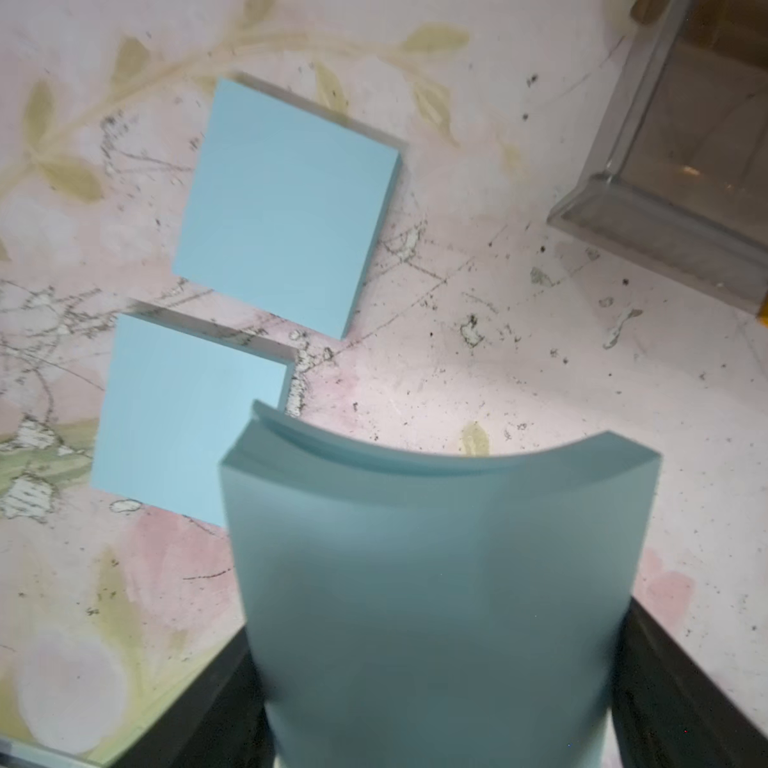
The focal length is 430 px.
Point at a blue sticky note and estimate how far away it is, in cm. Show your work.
Pixel: (292, 182)
Edges: (193, 179), (376, 240)
Size in the image = √((376 − 193)² + (240 − 179)²) = 193 px
Actual size ≈ 7.9 cm
Distance from the camera = focal length × actual size / size in the image = 430 × 7.9 / 193 = 17.6 cm
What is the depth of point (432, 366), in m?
0.196
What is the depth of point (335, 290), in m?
0.182
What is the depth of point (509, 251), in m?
0.189
